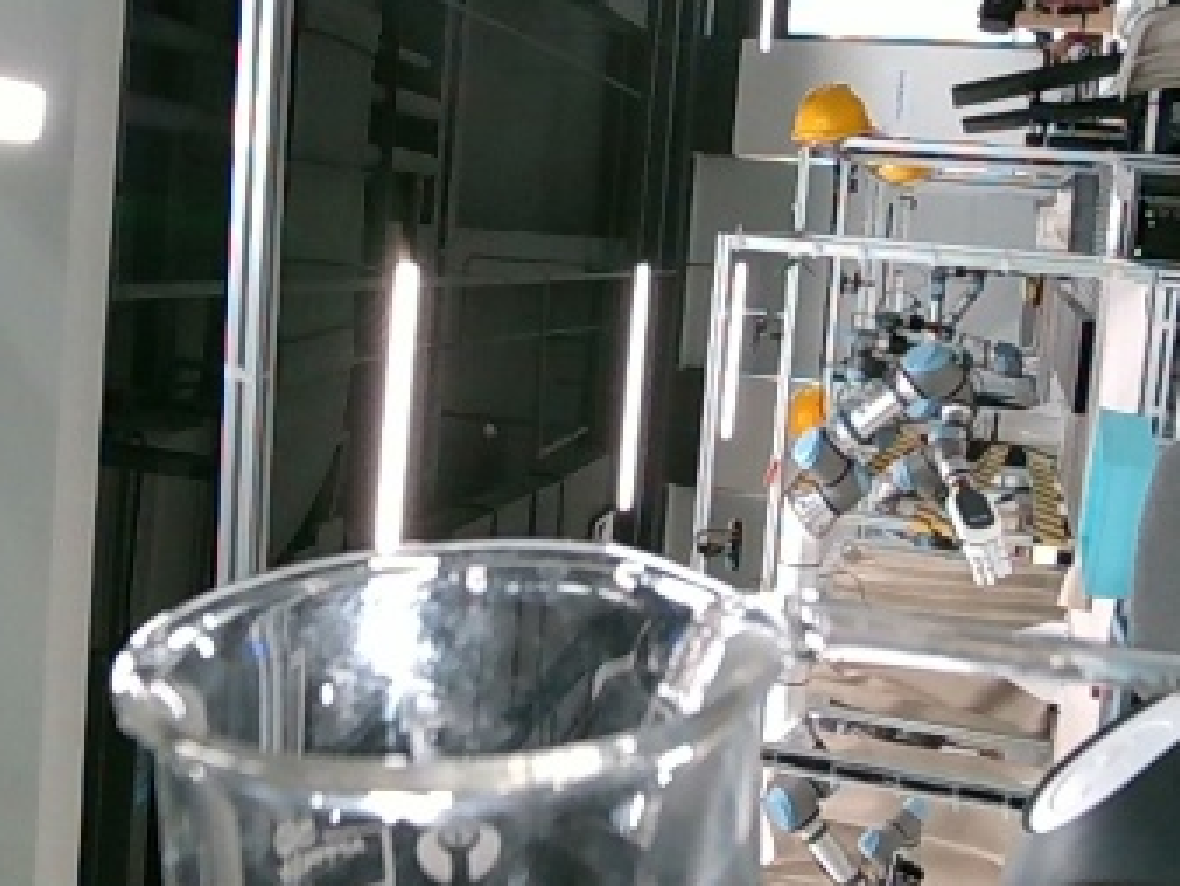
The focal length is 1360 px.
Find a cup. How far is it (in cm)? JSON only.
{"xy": [460, 768], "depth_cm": 9.3}
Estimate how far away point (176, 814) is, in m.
0.10
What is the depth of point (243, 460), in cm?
141.4
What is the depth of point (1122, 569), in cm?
248.6
